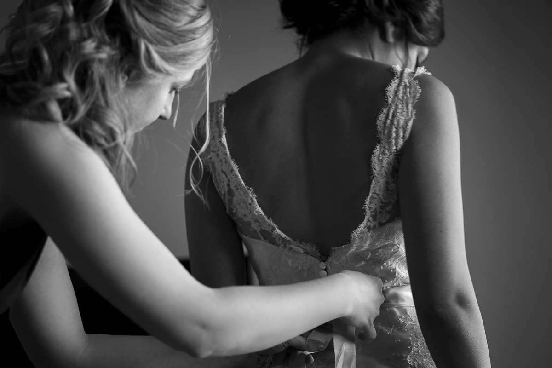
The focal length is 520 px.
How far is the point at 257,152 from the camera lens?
3.89 ft

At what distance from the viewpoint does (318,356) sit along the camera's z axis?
1.16 metres

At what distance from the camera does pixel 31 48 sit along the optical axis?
71 cm

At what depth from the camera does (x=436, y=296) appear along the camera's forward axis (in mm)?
1008

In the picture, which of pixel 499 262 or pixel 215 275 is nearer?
pixel 215 275

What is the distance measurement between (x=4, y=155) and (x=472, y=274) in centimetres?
272

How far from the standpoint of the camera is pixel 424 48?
1339 millimetres

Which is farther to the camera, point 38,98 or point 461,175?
point 461,175

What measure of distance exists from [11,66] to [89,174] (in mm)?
248

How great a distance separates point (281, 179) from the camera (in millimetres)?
1166

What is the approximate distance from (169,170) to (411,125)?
2130 millimetres

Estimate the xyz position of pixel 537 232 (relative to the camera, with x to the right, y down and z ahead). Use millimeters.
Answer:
(1364, 256, 2736)

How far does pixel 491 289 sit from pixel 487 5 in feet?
5.04

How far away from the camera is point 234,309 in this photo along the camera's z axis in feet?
2.12

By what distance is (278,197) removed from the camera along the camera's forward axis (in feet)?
3.85

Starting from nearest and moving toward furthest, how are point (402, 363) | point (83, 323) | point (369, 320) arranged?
point (369, 320) → point (402, 363) → point (83, 323)

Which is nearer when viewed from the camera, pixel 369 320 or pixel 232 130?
pixel 369 320

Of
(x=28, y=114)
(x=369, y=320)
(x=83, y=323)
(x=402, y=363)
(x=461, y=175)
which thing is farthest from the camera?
(x=461, y=175)

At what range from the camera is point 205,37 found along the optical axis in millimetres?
826

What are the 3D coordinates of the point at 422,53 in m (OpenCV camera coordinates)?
(0.38, -0.34, 1.37)

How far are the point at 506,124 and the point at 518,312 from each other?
39.9 inches

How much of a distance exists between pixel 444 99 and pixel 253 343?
651 millimetres

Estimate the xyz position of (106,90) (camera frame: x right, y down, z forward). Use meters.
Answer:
(-0.23, -0.13, 0.72)
